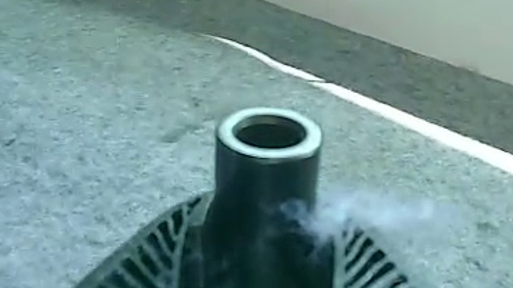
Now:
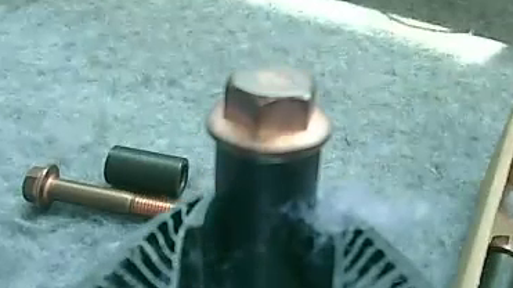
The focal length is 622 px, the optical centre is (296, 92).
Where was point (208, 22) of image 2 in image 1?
[406, 167]
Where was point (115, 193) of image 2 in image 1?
out of view
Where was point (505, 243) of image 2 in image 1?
out of view
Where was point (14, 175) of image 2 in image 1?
hidden
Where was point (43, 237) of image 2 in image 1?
out of view
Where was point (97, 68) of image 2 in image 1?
hidden
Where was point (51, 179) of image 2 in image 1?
out of view
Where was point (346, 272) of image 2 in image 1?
on the gripper
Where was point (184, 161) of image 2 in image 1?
out of view
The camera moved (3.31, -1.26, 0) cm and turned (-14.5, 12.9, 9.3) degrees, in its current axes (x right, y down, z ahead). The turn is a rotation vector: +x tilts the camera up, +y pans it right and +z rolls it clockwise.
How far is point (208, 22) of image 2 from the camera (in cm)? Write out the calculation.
Same point in image 1: (406, 167)
Lens distortion: small
Corrected for the turn = (406, 167) rotated by (14.5, -12.9, -9.3) degrees = (263, 2)
Shift in x = 263 - 208 = 55 px
Pixels from centre = 263 - 296 = -33 px
Depth = (focal length × move right - pixels from centre × move ahead) / shift = (622 × 3.31 - (-33) × 0) / 55 = (2058.82 - 0) / 55 = 2058.82 / 55 = 37.4 cm
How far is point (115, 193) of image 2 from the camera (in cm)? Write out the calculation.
Same point in image 1: out of view, so can't triangulate
Depth ≈ 27.1 cm
